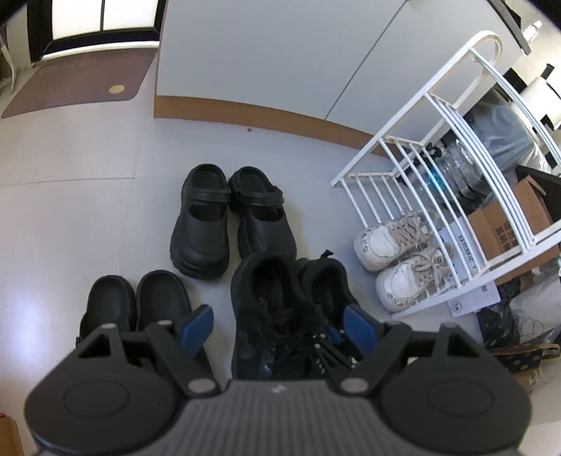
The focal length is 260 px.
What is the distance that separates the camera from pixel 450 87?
22.01 inches

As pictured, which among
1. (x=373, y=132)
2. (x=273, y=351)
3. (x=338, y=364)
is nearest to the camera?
(x=338, y=364)

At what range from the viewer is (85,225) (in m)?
0.43

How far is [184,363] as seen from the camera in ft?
0.23

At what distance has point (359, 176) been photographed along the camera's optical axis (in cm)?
72.8

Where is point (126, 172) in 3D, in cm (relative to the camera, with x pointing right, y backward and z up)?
(-35.4, -50.9, 17.5)

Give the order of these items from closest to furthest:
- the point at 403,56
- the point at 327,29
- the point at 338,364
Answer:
the point at 338,364 → the point at 327,29 → the point at 403,56

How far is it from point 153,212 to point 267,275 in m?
0.29

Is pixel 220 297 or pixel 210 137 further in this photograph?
pixel 210 137

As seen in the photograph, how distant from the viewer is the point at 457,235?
2.076 ft

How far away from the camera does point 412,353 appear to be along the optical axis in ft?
0.28

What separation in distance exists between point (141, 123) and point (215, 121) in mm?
213

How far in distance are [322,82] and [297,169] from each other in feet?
0.85

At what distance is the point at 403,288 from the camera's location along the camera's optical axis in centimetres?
51.8

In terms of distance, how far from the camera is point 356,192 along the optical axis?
0.74 meters

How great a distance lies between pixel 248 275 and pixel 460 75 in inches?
33.18

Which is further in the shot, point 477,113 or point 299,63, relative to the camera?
point 477,113

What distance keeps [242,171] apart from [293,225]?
17.4cm

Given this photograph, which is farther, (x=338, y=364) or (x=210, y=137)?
(x=210, y=137)

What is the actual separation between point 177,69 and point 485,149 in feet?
2.53

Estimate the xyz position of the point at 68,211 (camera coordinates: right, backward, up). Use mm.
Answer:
(-456, -423, 80)

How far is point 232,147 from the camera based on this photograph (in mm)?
650

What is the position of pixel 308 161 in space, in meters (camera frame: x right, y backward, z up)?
(0.090, -0.727, 0.255)
